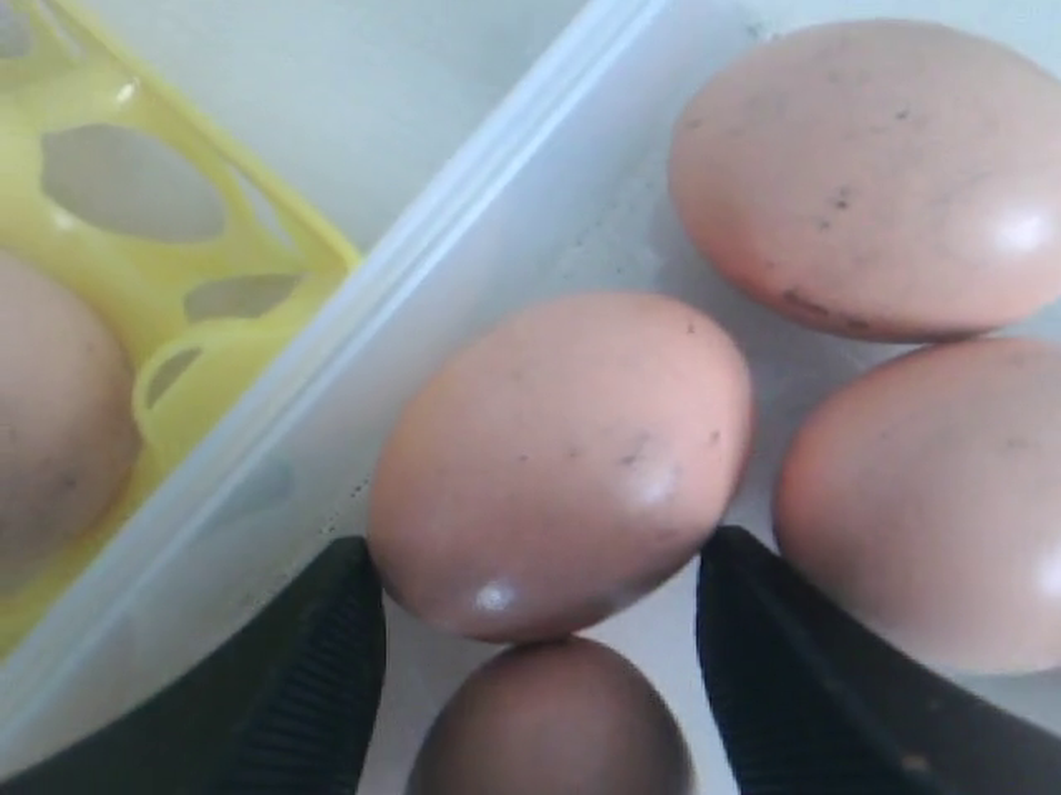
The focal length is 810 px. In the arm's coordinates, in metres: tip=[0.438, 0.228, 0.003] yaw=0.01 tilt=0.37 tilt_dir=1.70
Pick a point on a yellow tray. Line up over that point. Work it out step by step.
Yellow tray: pixel (267, 249)
Where the gripper would land: (539, 594)
Offset right in the picture: about -0.045 m
Offset up in the picture: about 0.052 m
Picture right, in the arm's axes = (cos(yaw), sin(yaw)) = (cos(0.01), sin(0.01)) = (1.000, 0.010)
Picture up, in the arm's axes = (-sin(yaw), cos(yaw)) = (-0.010, 1.000)
Move = offset right * picture right + offset up * picture up = -0.045 * (1.000, 0.010) + 0.052 * (-0.010, 1.000) = (-0.046, 0.052) m
Target = tip + move = (0.438, 0.228) + (-0.046, 0.052) = (0.392, 0.280) m
Distance to move = sqrt((-0.046)^2 + 0.052^2) = 0.069 m
Lined up before moving (within 0.02 m)? 0.069 >= 0.02, so no
